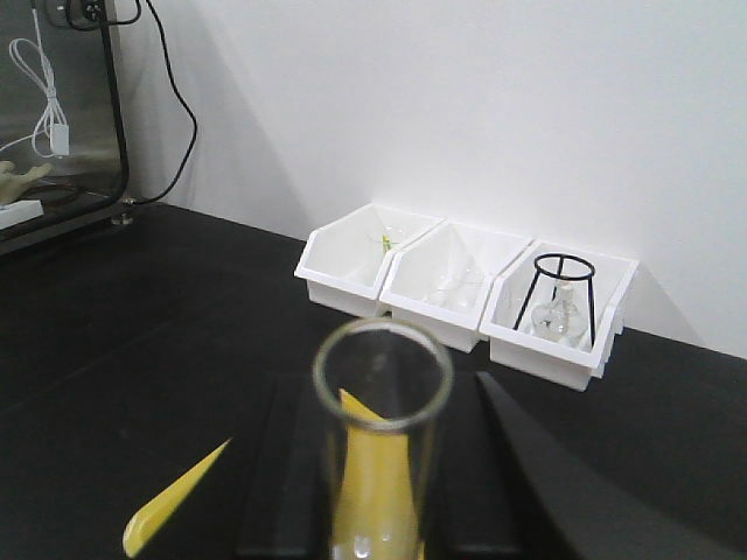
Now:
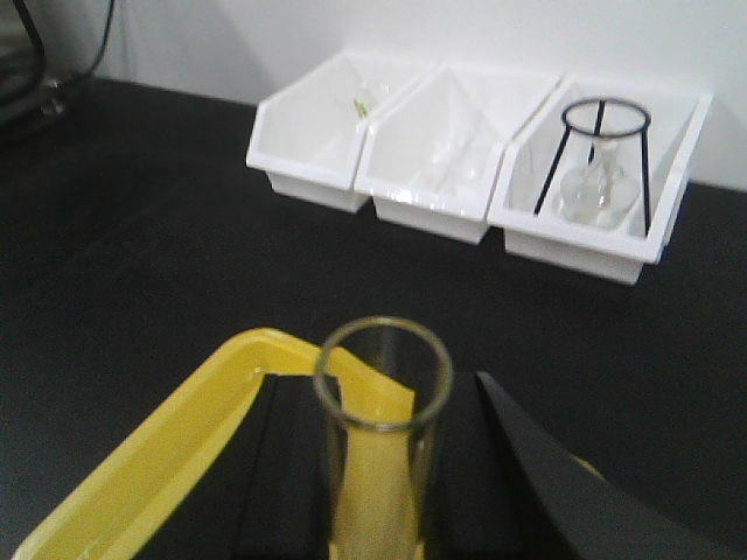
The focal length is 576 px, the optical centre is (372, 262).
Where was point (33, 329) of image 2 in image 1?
[118, 379]
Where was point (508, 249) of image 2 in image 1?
[492, 358]
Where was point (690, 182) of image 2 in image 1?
[626, 326]
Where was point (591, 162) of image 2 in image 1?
[553, 299]
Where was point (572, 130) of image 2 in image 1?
[541, 271]
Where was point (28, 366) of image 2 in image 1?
[116, 405]
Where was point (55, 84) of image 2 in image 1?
[131, 201]
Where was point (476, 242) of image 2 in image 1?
[468, 351]
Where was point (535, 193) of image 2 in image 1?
[512, 321]
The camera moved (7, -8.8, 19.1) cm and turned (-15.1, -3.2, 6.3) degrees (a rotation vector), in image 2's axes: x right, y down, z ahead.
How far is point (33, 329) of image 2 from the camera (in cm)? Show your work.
In image 1: (118, 379)
Lens distortion: small
Corrected for the turn = (118, 379) rotated by (15.1, 3.2, -6.3) degrees = (166, 249)
Parallax in x = 166 - 33 = 133 px
Pixels from centre = 166 - 372 = -206 px
Depth = (focal length * move right - pixels from centre * move ahead) / parallax = (576 * 7 - (-206) * 19.1) / 133 = (4032 - (-3934.6)) / 133 = 7966.6 / 133 = 59.9 cm
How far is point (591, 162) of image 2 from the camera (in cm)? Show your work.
In image 1: (553, 299)
Lens distortion: small
Corrected for the turn = (553, 299) rotated by (15.1, 3.2, -6.3) degrees = (588, 122)
Parallax in y = 122 - 162 = -40 px
Pixels from centre = 122 - 262 = -140 px
Depth = (focal length * move down - pixels from centre * move ahead) / parallax = (576 * (-8.8) - (-140) * 19.1) / (-40) = (-5068.8 - (-2674)) / (-40) = -2394.8 / (-40) = 59.9 cm
